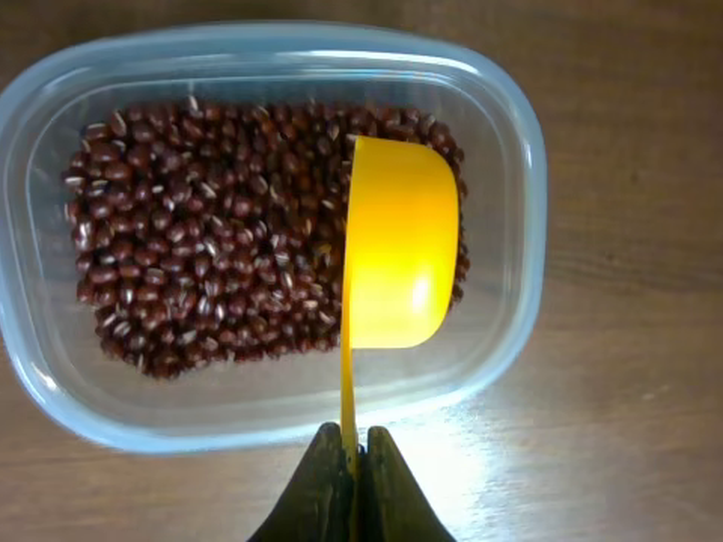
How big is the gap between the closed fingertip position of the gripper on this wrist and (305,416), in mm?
146

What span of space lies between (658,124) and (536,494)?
214mm

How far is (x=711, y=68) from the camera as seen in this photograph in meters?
0.250

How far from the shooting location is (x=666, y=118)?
0.820ft

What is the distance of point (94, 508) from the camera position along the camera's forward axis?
21.9 centimetres

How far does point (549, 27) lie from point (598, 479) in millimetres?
253

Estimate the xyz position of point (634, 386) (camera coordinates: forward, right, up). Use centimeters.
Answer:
(28.2, 15.8, -6.7)

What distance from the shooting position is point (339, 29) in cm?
18.1

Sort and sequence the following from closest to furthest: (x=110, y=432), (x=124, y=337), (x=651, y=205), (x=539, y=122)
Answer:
(x=124, y=337) → (x=110, y=432) → (x=539, y=122) → (x=651, y=205)

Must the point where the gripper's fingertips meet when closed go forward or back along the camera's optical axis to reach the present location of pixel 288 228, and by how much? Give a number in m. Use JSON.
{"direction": "forward", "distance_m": 0.074}

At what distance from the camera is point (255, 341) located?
0.177 m

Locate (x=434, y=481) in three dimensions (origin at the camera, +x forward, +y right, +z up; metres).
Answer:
(0.262, 0.039, -0.113)

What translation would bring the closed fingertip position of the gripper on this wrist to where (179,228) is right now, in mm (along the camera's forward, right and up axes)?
(63, -58, 49)

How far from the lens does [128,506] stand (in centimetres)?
22.3

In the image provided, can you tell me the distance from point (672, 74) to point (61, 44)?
278mm

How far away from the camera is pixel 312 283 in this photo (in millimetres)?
174

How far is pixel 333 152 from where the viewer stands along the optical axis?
17.4 centimetres

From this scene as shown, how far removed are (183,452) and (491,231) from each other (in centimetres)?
17.8

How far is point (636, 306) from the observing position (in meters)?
0.270

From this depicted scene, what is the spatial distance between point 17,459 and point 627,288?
30.6 cm

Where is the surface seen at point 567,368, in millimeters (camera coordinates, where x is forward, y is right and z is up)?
(267, 112, -53)

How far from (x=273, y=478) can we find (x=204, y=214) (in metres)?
0.143

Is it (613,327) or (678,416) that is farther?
(678,416)

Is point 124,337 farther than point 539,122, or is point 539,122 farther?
point 539,122

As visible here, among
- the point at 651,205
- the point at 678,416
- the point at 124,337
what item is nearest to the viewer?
the point at 124,337

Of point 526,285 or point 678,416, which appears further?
point 678,416

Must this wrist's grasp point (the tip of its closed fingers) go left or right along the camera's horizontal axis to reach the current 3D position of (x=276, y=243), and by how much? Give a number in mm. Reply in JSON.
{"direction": "left", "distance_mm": 29}
